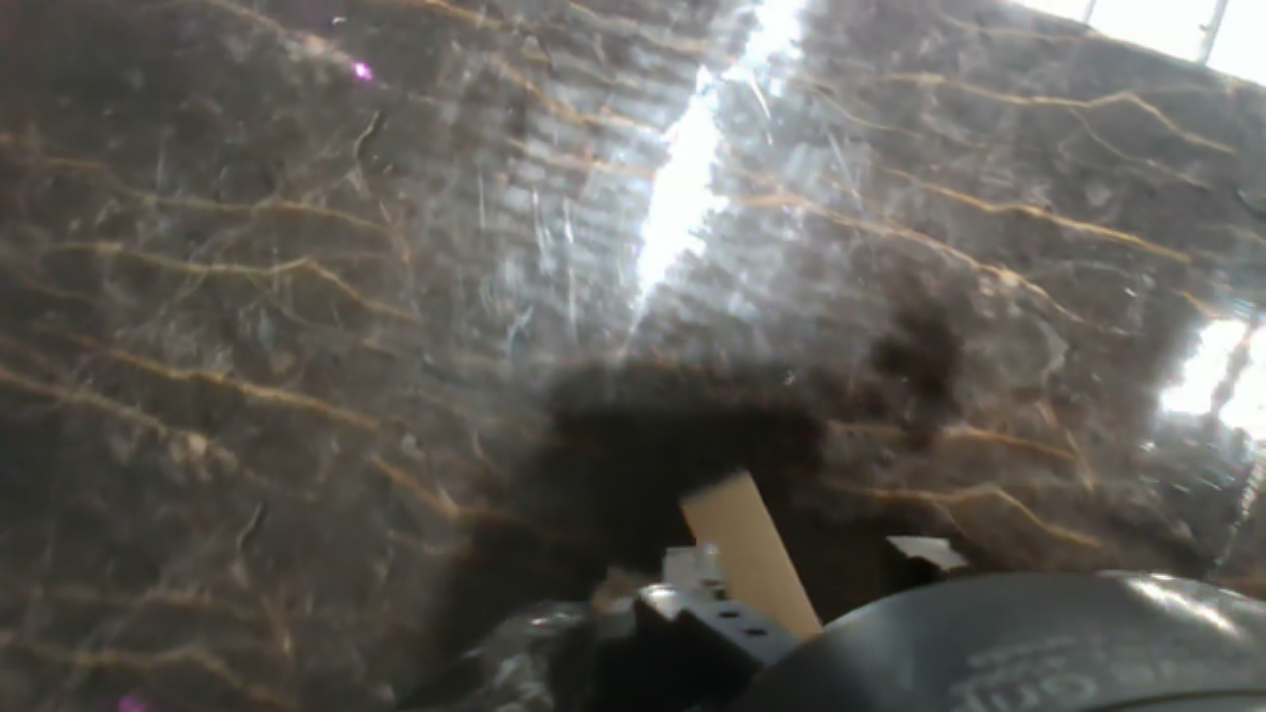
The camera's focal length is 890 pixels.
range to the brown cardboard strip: 282 millimeters
